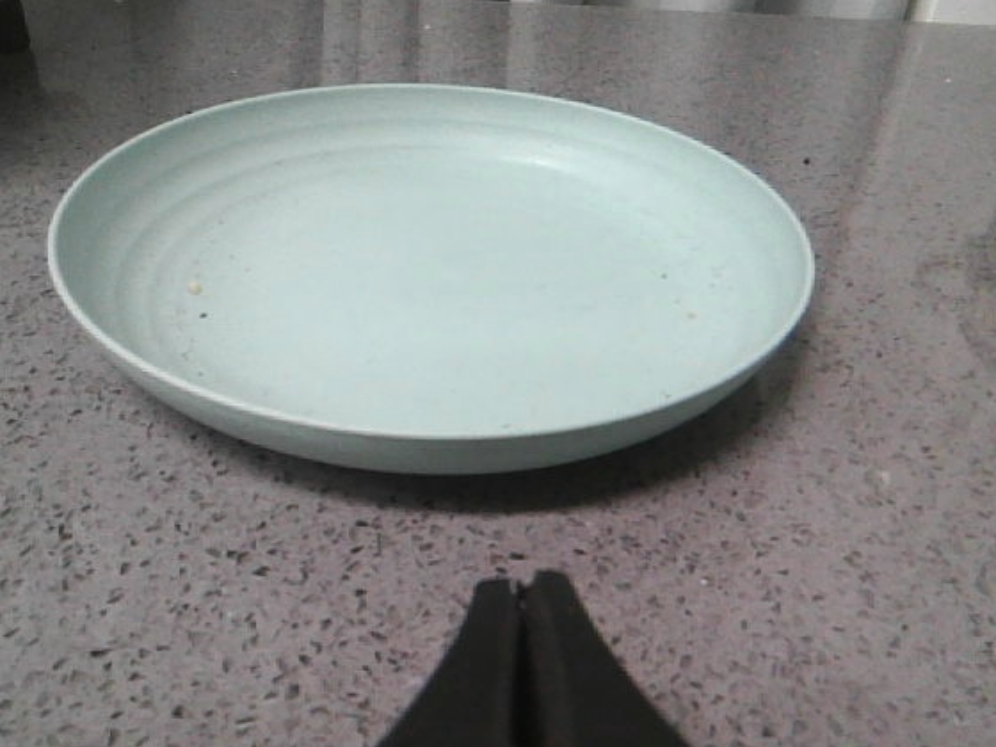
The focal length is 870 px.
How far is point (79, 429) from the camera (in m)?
0.202
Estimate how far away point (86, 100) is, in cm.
36.4
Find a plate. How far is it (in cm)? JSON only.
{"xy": [417, 280], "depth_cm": 25.9}
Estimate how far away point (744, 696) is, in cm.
15.9
